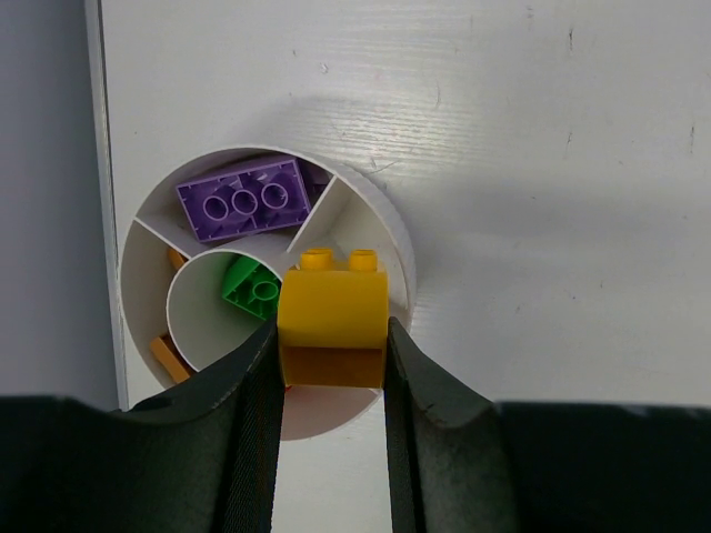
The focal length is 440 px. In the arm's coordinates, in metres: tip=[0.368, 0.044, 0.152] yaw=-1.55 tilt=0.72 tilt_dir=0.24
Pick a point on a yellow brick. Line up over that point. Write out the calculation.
Yellow brick: pixel (333, 305)
Where the gripper would land: (336, 320)
Error right in the picture ≈ 0.003 m
Error up in the picture ≈ 0.009 m
Picture right, in the arm's axes = (cos(yaw), sin(yaw)) = (cos(-1.55), sin(-1.55)) = (0.021, -1.000)
Picture up, in the arm's axes = (-sin(yaw), cos(yaw)) = (1.000, 0.021)
Move = error right × picture right + error up × picture up = 0.003 × (0.021, -1.000) + 0.009 × (1.000, 0.021) = (0.009, -0.003) m
Goal = tip + move = (0.368, 0.044) + (0.009, -0.003) = (0.377, 0.041) m
Length of the move = √(0.009² + (-0.003)²) = 0.009 m
Lined up already (within 0.02 m)? 0.009 < 0.02, so yes
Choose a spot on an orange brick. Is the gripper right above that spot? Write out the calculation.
Orange brick: pixel (168, 358)
Where the gripper would land: (336, 320)
Error right in the picture ≈ -0.104 m
Error up in the picture ≈ -0.043 m
Picture right, in the arm's axes = (cos(yaw), sin(yaw)) = (cos(-1.55), sin(-1.55)) = (0.021, -1.000)
Picture up, in the arm's axes = (-sin(yaw), cos(yaw)) = (1.000, 0.021)
Move = error right × picture right + error up × picture up = -0.104 × (0.021, -1.000) + (-0.043) × (1.000, 0.021) = (-0.045, 0.103) m
Goal = tip + move = (0.368, 0.044) + (-0.045, 0.103) = (0.323, 0.147) m
Length of the move = √((-0.045)² + 0.103²) = 0.112 m
Lined up (within 0.02 m)? 0.112 ≥ 0.02, so no
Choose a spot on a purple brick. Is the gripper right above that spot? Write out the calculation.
Purple brick: pixel (242, 198)
Where the gripper would land: (336, 320)
Error right in the picture ≈ -0.064 m
Error up in the picture ≈ 0.039 m
Picture right, in the arm's axes = (cos(yaw), sin(yaw)) = (cos(-1.55), sin(-1.55)) = (0.021, -1.000)
Picture up, in the arm's axes = (-sin(yaw), cos(yaw)) = (1.000, 0.021)
Move = error right × picture right + error up × picture up = -0.064 × (0.021, -1.000) + 0.039 × (1.000, 0.021) = (0.038, 0.065) m
Goal = tip + move = (0.368, 0.044) + (0.038, 0.065) = (0.406, 0.109) m
Length of the move = √(0.038² + 0.065²) = 0.075 m
Lined up (within 0.02 m)? 0.075 ≥ 0.02, so no
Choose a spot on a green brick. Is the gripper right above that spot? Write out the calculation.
Green brick: pixel (253, 291)
Where the gripper would land: (336, 320)
Error right in the picture ≈ -0.059 m
Error up in the picture ≈ -0.008 m (measured in the arm's xy plane; from this camera angle, the point appears above the landing spot)
Picture right, in the arm's axes = (cos(yaw), sin(yaw)) = (cos(-1.55), sin(-1.55)) = (0.021, -1.000)
Picture up, in the arm's axes = (-sin(yaw), cos(yaw)) = (1.000, 0.021)
Move = error right × picture right + error up × picture up = -0.059 × (0.021, -1.000) + (-0.008) × (1.000, 0.021) = (-0.009, 0.059) m
Goal = tip + move = (0.368, 0.044) + (-0.009, 0.059) = (0.359, 0.103) m
Length of the move = √((-0.009)² + 0.059²) = 0.060 m
Lined up (within 0.02 m)? 0.060 ≥ 0.02, so no
